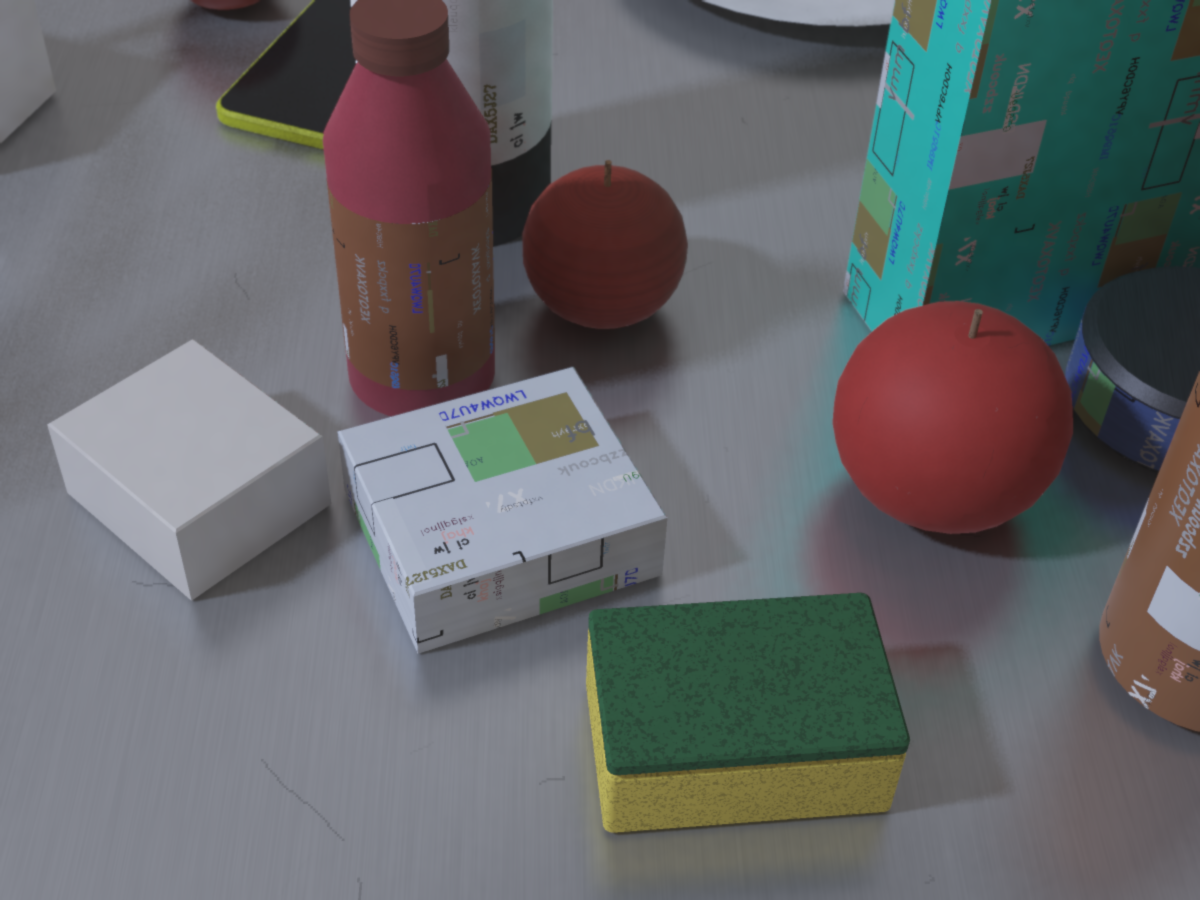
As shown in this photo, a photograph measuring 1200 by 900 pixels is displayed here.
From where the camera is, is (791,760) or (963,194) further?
(963,194)

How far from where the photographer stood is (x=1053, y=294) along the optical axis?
0.60 metres

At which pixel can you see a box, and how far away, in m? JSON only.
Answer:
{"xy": [192, 466], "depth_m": 0.518}

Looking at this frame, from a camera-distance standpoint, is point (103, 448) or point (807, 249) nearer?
point (103, 448)

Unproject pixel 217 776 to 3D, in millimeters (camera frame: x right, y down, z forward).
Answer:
(-113, 96, 478)

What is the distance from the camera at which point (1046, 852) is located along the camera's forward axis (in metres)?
0.47

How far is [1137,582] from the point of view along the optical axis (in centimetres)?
48.4

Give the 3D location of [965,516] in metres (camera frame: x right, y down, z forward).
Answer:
(0.117, 0.021, 0.520)

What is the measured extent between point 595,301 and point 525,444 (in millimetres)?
79

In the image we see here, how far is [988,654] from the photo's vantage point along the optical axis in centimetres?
51.9

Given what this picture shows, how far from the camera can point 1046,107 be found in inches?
21.02

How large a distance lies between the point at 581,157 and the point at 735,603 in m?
0.28

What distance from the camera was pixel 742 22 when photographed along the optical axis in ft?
2.57

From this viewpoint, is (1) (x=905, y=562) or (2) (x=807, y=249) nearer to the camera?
(1) (x=905, y=562)

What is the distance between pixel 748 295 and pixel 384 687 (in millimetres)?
229

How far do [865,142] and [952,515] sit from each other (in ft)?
0.82

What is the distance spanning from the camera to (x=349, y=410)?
0.59 m

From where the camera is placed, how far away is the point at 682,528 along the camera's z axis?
1.812ft
